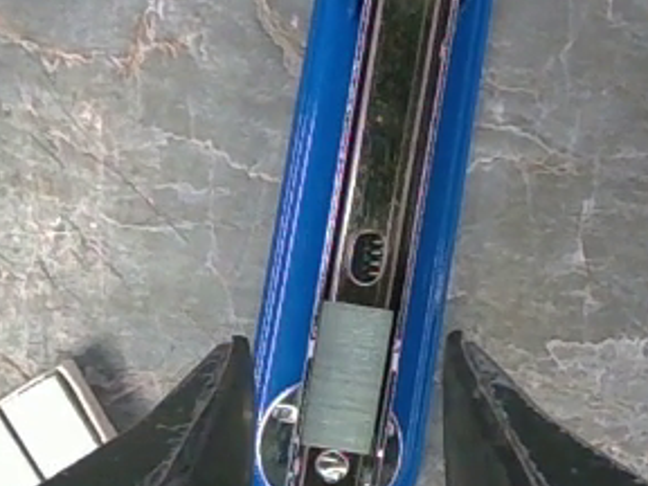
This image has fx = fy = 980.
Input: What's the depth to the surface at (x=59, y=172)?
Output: From where the picture was taken, the surface at (x=59, y=172) is about 195 mm away.
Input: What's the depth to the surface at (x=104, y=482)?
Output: From where the picture was taken, the surface at (x=104, y=482) is about 91 mm away.
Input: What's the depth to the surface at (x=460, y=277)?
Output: From where the picture was taken, the surface at (x=460, y=277) is about 195 mm away.
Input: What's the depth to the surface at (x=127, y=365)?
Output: From where the picture was taken, the surface at (x=127, y=365) is about 198 mm away.
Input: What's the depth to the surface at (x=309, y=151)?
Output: From where the picture was taken, the surface at (x=309, y=151) is about 170 mm away.
